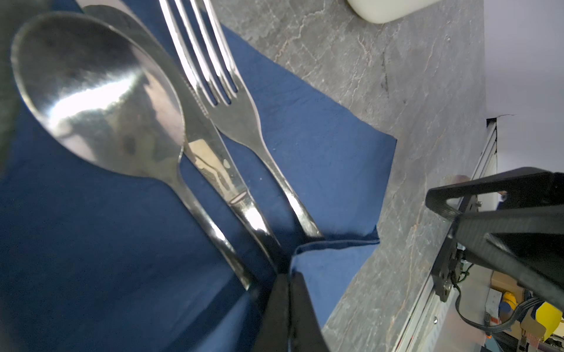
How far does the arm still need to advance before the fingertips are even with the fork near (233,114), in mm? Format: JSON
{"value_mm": 33}

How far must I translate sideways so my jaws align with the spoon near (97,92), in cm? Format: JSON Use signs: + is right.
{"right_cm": -5.4}

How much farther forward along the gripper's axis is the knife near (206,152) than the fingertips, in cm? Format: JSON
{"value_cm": 1.9}

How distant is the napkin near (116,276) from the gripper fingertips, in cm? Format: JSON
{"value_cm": 6.6}

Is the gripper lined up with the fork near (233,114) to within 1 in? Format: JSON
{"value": false}

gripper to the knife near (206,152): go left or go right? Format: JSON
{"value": "left"}

